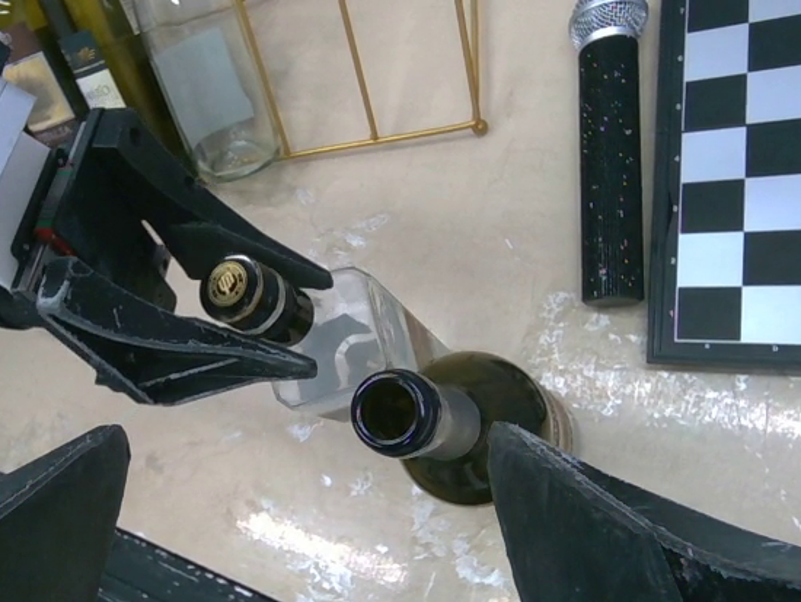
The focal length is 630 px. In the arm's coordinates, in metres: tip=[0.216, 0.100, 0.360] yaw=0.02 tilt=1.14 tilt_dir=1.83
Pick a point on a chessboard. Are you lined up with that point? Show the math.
Chessboard: pixel (784, 277)
Where the gripper would land if lowered vertically: (468, 500)
Gap right in the picture ≈ 0.166 m
Gap up in the picture ≈ 0.135 m
Picture right, in the arm's axes = (cos(yaw), sin(yaw)) = (cos(0.02), sin(0.02)) = (1.000, 0.020)
Picture up, in the arm's axes = (-sin(yaw), cos(yaw)) = (-0.020, 1.000)
Move = gap right * picture right + gap up * picture up = 0.166 * (1.000, 0.020) + 0.135 * (-0.020, 1.000) = (0.163, 0.138) m
Goal = tip + move = (0.216, 0.100) + (0.163, 0.138) = (0.379, 0.238) m
Length of the move = sqrt(0.163^2 + 0.138^2) = 0.214 m
Lined up (within 0.02 m)? 0.214 >= 0.02, so no
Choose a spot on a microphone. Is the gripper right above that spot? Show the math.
Microphone: pixel (603, 203)
Where the gripper would land if lowered vertically: (468, 500)
Gap right in the picture ≈ 0.073 m
Gap up in the picture ≈ 0.200 m
Picture right, in the arm's axes = (cos(yaw), sin(yaw)) = (cos(0.02), sin(0.02)) = (1.000, 0.020)
Picture up, in the arm's axes = (-sin(yaw), cos(yaw)) = (-0.020, 1.000)
Move = gap right * picture right + gap up * picture up = 0.073 * (1.000, 0.020) + 0.200 * (-0.020, 1.000) = (0.069, 0.201) m
Goal = tip + move = (0.216, 0.100) + (0.069, 0.201) = (0.285, 0.301) m
Length of the move = sqrt(0.069^2 + 0.201^2) = 0.213 m
Lined up (within 0.02 m)? 0.213 >= 0.02, so no
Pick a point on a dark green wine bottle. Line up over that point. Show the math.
Dark green wine bottle: pixel (427, 414)
Where the gripper would land if lowered vertically: (468, 500)
Gap right in the picture ≈ 0.013 m, ignoring height (the point only appears left of the landing spot because of the viewpoint)
Gap up in the picture ≈ 0.021 m
Picture right, in the arm's axes = (cos(yaw), sin(yaw)) = (cos(0.02), sin(0.02)) = (1.000, 0.020)
Picture up, in the arm's axes = (-sin(yaw), cos(yaw)) = (-0.020, 1.000)
Move = gap right * picture right + gap up * picture up = 0.013 * (1.000, 0.020) + 0.021 * (-0.020, 1.000) = (0.013, 0.021) m
Goal = tip + move = (0.216, 0.100) + (0.013, 0.021) = (0.229, 0.121) m
Length of the move = sqrt(0.013^2 + 0.021^2) = 0.025 m
Already lined up (within 0.02 m)? 0.025 >= 0.02, so no
